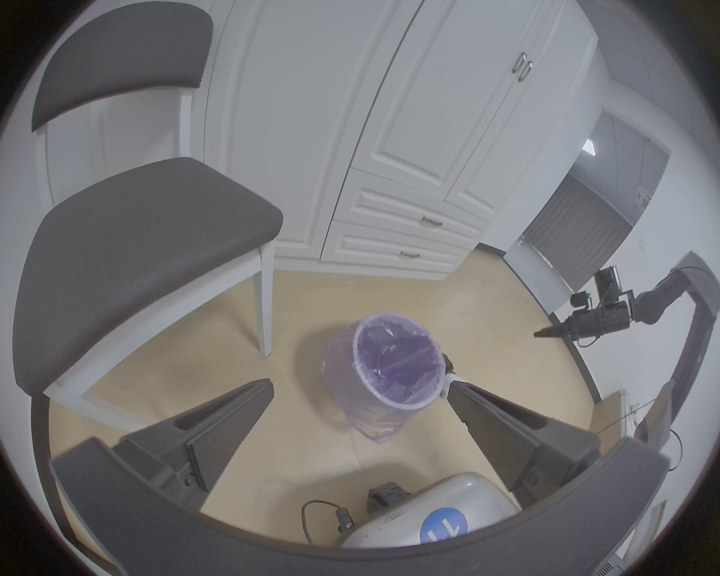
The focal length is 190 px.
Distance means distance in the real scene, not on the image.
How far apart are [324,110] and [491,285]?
5.459ft

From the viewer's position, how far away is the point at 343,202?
0.595 m

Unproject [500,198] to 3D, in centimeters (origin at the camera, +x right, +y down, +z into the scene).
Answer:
(65.5, -42.2, 73.6)

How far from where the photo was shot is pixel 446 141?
1.633ft

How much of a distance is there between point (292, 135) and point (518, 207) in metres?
2.226

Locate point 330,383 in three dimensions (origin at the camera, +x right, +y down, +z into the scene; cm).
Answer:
(-6.1, 19.8, 37.9)

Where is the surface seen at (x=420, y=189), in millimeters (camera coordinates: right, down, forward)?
(215, -351, 622)

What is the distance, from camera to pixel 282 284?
0.715 m

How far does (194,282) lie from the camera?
179 millimetres

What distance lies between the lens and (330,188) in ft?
1.789

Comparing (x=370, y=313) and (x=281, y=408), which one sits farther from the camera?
(x=370, y=313)

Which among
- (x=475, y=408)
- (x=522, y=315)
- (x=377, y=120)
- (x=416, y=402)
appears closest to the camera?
(x=475, y=408)

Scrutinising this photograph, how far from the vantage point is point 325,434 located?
43.1 cm

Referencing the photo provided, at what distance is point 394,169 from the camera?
545mm

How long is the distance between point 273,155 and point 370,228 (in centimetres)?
40.5

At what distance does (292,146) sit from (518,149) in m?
0.850

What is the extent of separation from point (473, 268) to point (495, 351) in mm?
832

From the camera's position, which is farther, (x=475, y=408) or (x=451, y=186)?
(x=451, y=186)

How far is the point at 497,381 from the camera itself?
76.0 centimetres

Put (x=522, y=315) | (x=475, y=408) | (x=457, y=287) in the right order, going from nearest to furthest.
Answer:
(x=475, y=408) → (x=457, y=287) → (x=522, y=315)

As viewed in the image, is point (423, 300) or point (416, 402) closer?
point (416, 402)

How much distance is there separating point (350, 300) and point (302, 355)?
0.306m

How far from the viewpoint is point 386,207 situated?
0.649 meters
